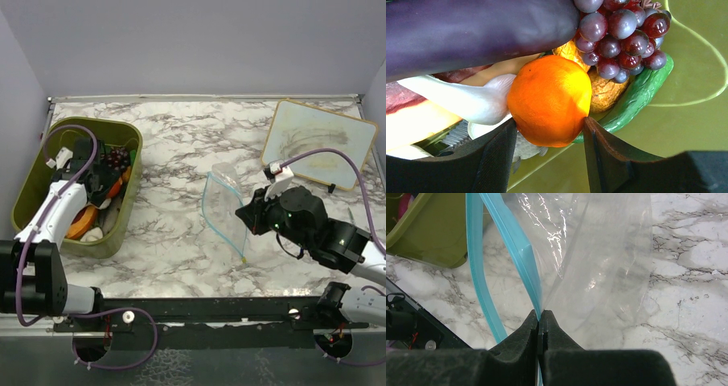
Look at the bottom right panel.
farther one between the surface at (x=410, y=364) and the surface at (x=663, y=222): The surface at (x=663, y=222).
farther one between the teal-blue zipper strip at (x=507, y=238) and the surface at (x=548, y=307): The surface at (x=548, y=307).
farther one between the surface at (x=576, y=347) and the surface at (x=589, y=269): The surface at (x=589, y=269).
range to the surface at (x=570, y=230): 15.3 inches.
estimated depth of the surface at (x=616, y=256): 13.8 inches.
